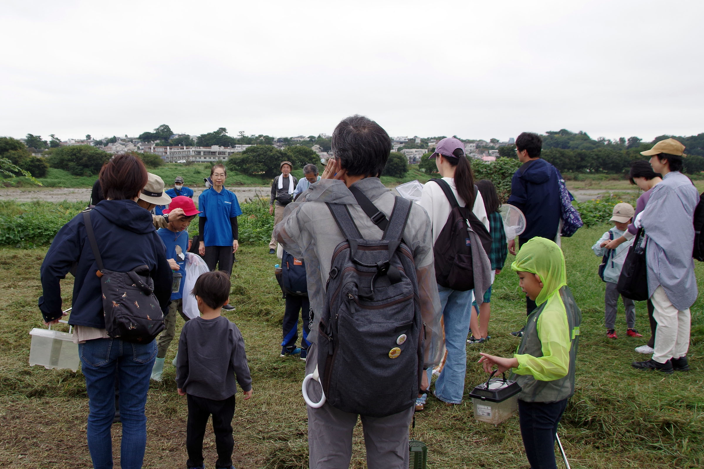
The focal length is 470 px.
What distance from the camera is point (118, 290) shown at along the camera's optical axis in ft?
7.68

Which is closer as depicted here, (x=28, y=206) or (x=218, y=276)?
(x=218, y=276)

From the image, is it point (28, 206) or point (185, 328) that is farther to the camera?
point (28, 206)

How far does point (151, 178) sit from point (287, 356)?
2.28 m

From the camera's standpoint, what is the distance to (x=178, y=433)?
3.33m

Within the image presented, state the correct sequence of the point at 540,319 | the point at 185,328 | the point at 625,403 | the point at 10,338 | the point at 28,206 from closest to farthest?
the point at 540,319
the point at 185,328
the point at 625,403
the point at 10,338
the point at 28,206

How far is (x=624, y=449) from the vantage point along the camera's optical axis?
308 centimetres

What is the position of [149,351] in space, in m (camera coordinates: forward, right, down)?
(2.54, -1.09, 0.63)

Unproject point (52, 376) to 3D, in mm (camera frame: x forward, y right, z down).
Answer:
(4051, -2579, 1221)

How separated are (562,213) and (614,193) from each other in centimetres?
2810

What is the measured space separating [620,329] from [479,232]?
10.6 feet

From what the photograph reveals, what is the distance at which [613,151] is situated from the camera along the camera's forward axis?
5500 cm

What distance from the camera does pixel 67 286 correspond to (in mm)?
7520

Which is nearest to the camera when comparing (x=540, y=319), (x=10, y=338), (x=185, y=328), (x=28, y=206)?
(x=540, y=319)

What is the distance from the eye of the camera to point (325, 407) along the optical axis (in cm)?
177

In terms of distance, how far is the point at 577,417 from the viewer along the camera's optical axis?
341 cm

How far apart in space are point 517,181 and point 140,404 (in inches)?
158

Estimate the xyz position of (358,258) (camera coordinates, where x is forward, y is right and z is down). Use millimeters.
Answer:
(1615, 22, 83)

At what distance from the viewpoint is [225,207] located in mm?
6230

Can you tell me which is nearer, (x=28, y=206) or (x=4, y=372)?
(x=4, y=372)

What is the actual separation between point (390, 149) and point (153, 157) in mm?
49767

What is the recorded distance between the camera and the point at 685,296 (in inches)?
160

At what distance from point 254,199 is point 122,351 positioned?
1689cm
